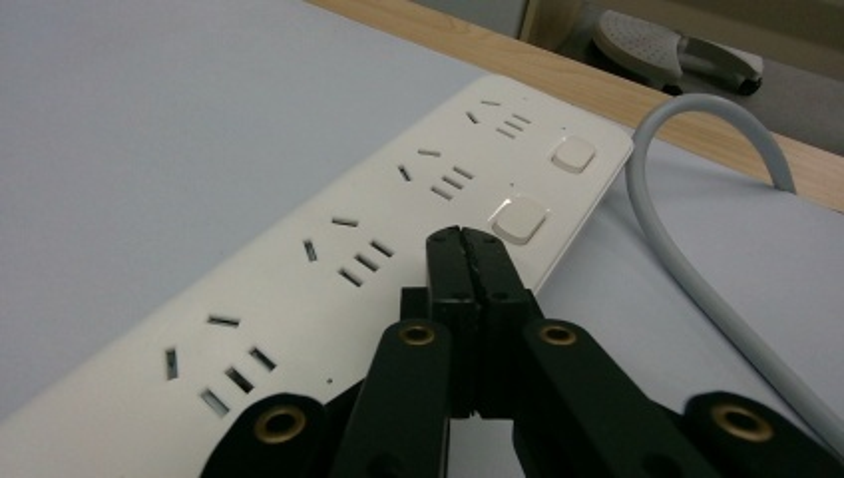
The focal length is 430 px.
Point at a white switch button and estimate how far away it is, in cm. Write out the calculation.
Location: (518, 218)
Endpoints: (502, 207), (534, 231)
Apparent size = sqrt((534 - 502)**2 + (231 - 207)**2) = 40 px
Real size ~ 1.2 cm
Depth = focal length * real size / apparent size = 430 * 1.2 / 40 = 12.9 cm
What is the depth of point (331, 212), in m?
0.126
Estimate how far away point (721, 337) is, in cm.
14.4
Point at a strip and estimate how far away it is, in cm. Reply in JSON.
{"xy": [329, 289], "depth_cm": 10.9}
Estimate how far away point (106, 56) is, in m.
0.224
